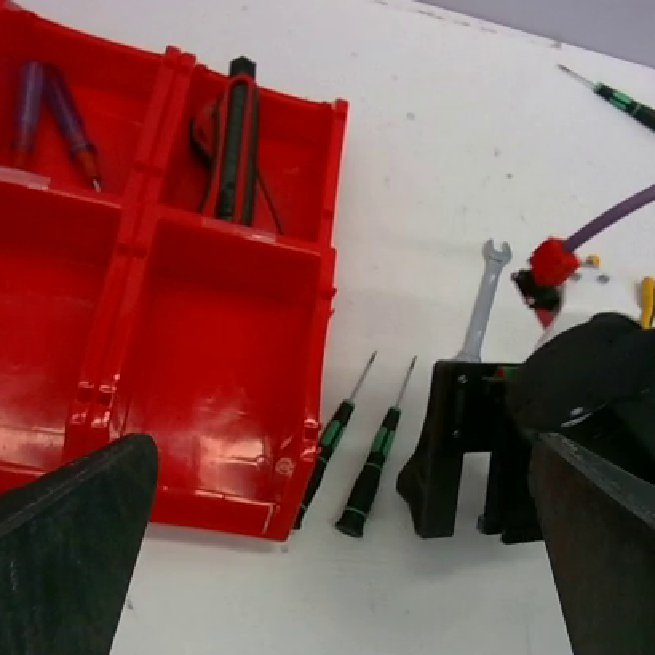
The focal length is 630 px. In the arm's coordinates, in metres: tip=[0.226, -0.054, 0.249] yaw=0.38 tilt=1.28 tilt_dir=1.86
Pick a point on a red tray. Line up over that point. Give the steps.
Red tray: at (221, 449)
Spot straight below the gripper: (231, 557)
Offset right in the image: about -0.013 m
Offset up in the image: about 0.068 m
Image right, in the arm's axes = (cos(yaw), sin(yaw)) = (cos(0.38), sin(0.38)) = (0.929, 0.371)
Image up, in the arm's axes = (-sin(yaw), cos(yaw)) = (-0.371, 0.929)
Move = offset right * image right + offset up * image up = -0.013 * (0.929, 0.371) + 0.068 * (-0.371, 0.929) = (-0.037, 0.058) m
Goal = tip + move = (0.226, -0.054) + (-0.037, 0.058) = (0.189, 0.004) m
Distance to move = sqrt((-0.037)^2 + 0.058^2) = 0.069 m
Lined up already (within 0.02 m)? 0.069 >= 0.02, so no
